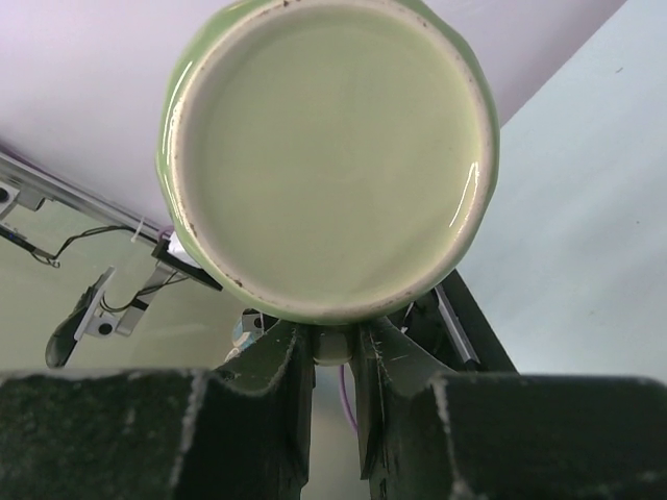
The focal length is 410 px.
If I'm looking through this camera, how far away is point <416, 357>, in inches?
3.4 inches.
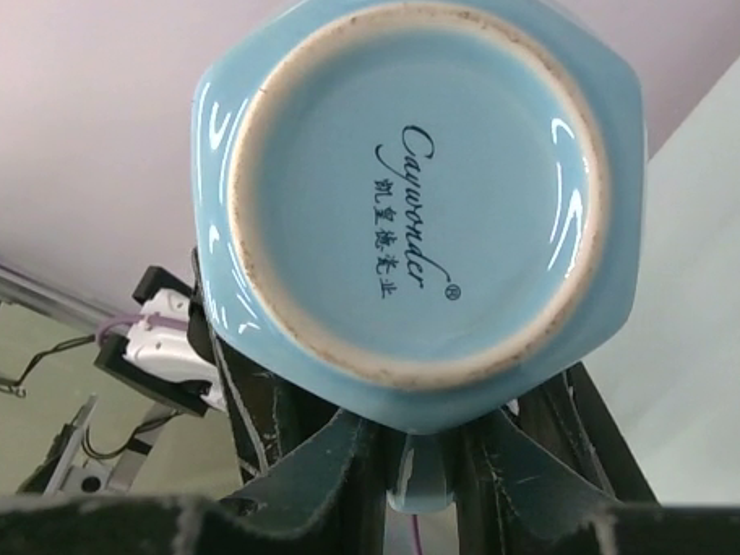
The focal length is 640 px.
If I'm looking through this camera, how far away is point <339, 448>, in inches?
3.8 inches.
